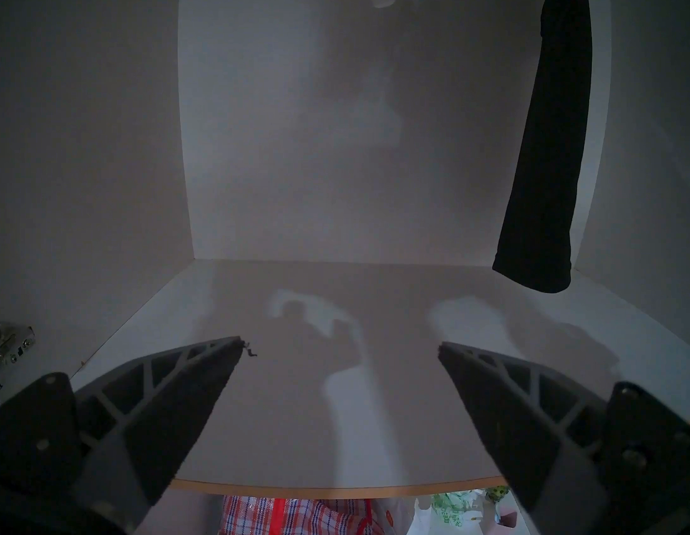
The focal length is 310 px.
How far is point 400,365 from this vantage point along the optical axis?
393 millimetres

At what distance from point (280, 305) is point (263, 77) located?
0.439 m

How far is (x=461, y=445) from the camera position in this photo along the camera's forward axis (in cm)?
28.5

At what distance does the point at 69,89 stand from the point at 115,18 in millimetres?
147

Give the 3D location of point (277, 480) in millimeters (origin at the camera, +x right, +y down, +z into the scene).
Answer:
(-57, 183, 246)

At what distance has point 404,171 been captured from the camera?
63.8cm

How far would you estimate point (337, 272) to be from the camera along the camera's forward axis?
26.08 inches

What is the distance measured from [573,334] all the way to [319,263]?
508 millimetres

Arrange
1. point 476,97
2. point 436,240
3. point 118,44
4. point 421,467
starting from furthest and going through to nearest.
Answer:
1. point 436,240
2. point 476,97
3. point 118,44
4. point 421,467

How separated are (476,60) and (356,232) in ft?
1.427

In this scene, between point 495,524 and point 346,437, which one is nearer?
point 346,437

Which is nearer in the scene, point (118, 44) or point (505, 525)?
point (118, 44)

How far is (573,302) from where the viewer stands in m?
0.572

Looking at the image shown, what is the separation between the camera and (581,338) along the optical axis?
0.453 meters

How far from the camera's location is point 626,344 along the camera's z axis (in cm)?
43.4

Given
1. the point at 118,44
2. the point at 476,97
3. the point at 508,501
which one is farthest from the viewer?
the point at 508,501

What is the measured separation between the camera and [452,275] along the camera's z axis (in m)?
0.671

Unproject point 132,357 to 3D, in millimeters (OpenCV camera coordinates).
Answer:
(-274, 117, 364)

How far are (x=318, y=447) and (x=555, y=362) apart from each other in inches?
13.50

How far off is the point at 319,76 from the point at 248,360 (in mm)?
525

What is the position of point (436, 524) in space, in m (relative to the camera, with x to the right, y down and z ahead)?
(0.277, 0.777, 0.823)

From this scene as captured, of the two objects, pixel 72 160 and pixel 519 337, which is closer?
pixel 72 160

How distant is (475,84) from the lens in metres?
0.575
